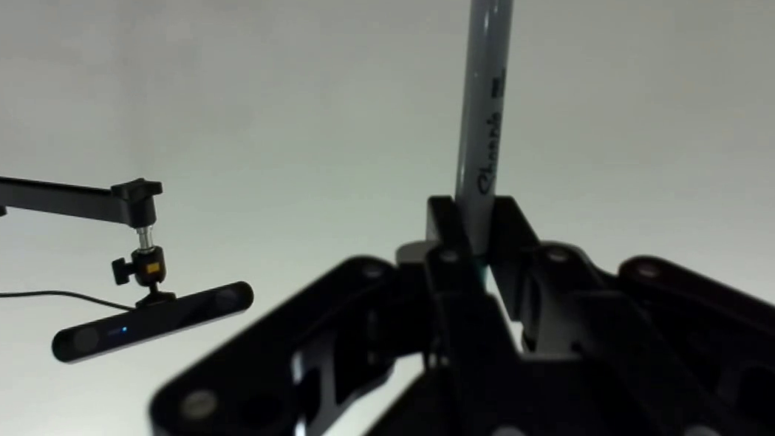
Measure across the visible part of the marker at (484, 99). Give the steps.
Actual size ~ 1.1 cm
Opposite edges: (463, 97), (503, 101)
Size in the image = sqrt((503 - 463)**2 + (101 - 97)**2) = 40 px
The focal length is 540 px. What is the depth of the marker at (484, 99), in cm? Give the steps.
Distance from the camera = focal length * actual size / size in the image = 540 * 1.1 / 40 = 14.8 cm
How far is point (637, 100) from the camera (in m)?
1.053
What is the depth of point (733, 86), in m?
1.051
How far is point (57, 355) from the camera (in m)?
0.465
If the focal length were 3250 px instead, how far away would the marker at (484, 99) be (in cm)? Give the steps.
Distance from the camera = focal length * actual size / size in the image = 3250 * 1.1 / 40 = 89.4 cm
